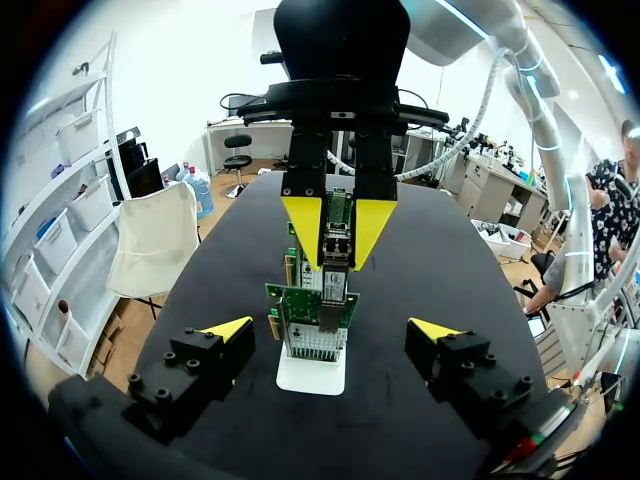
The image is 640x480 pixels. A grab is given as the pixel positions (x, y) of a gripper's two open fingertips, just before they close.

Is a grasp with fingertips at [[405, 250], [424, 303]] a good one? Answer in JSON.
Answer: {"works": false, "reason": "misses"}

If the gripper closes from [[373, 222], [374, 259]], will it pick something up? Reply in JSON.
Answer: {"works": false, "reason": "misses"}

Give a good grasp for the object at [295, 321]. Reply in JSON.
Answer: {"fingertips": [[320, 271], [363, 294]]}

